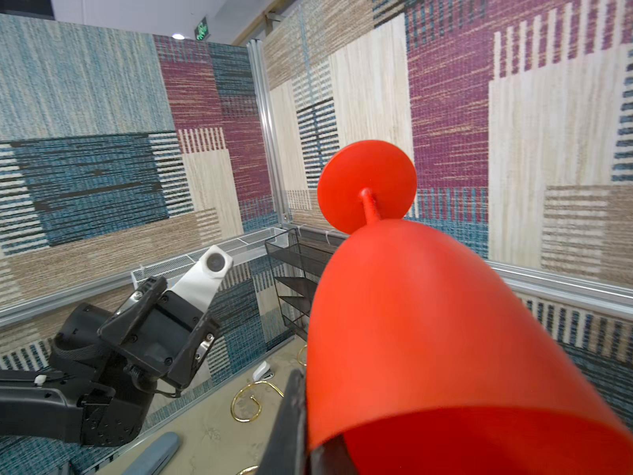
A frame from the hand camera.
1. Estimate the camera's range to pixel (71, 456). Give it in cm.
Roughly 64 cm.
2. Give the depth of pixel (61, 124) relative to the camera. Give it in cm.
About 56 cm from the camera.
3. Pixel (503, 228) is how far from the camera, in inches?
It's roughly 19 in from the lens.
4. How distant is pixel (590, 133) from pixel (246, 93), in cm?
I'd say 81 cm.
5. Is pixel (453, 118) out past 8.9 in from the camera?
yes
